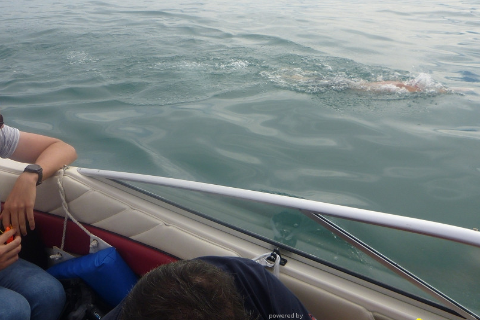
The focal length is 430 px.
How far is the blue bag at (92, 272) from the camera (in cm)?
187.5
